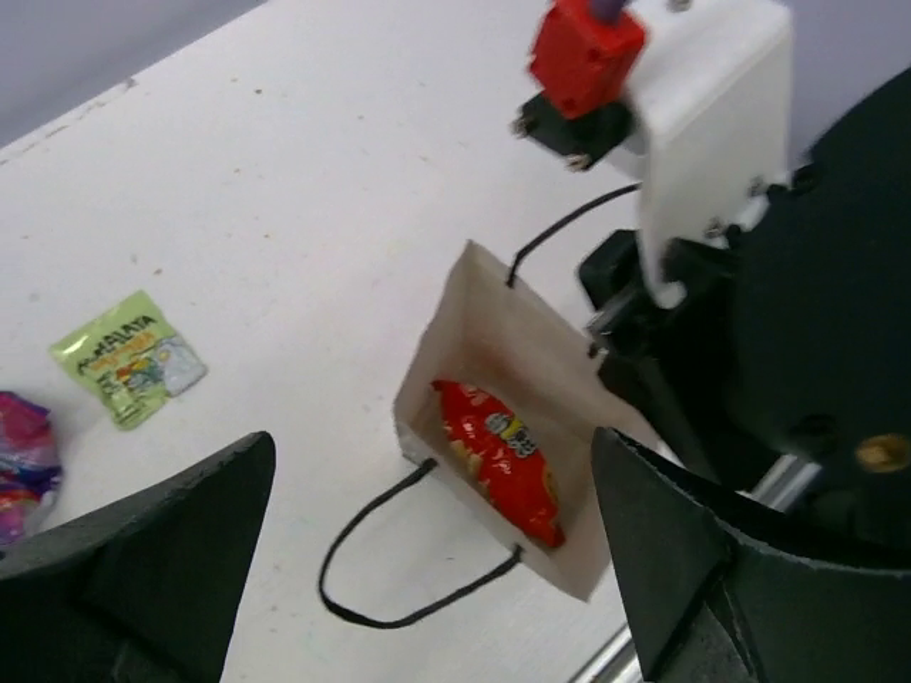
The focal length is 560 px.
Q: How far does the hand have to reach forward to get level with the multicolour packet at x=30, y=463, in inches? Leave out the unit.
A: 5.3
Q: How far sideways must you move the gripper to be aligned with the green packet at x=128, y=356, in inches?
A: left by 11.0
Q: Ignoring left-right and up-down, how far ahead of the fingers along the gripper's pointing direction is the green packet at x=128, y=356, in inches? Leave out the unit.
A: 9.1
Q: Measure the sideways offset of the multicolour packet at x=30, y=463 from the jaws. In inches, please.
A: left by 12.8
